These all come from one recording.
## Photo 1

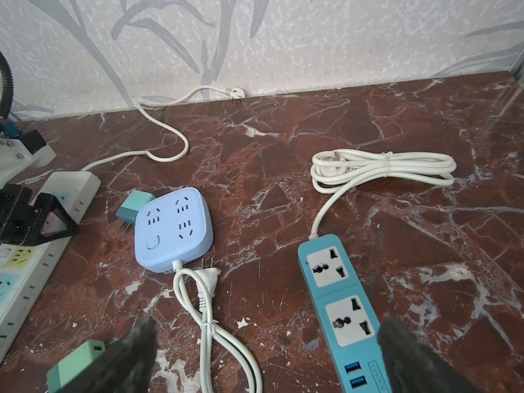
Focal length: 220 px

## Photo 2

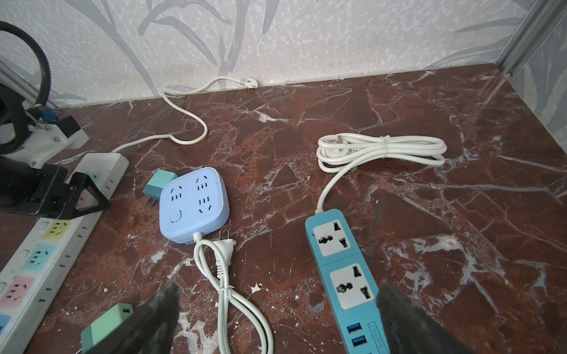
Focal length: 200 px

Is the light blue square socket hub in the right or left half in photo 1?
left
